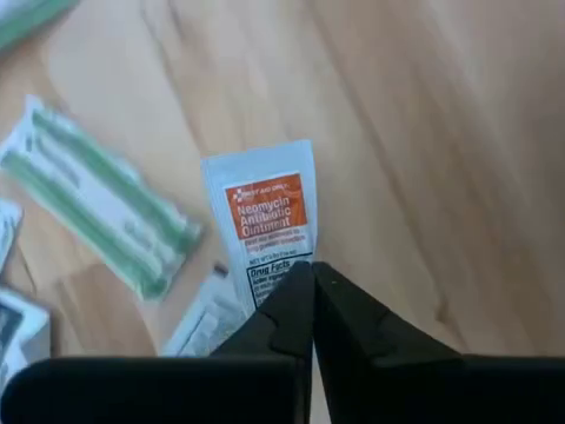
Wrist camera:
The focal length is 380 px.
How long does the orange-red label at (266,201) measure from end to end?
A: 0.9 inches B: 1.8 inches C: 1.3 inches D: 2.6 inches

A

What does the pale sachet at (80,181) measure across?
A: 1.3 inches B: 0.7 inches

A

To grasp the orange-red label at (266,201), what opening width is needed (inches)?

0.6 inches

Between the orange-red label at (266,201) and the pale sachet at (80,181), which is at greater depth?
A: the pale sachet B: the orange-red label

A

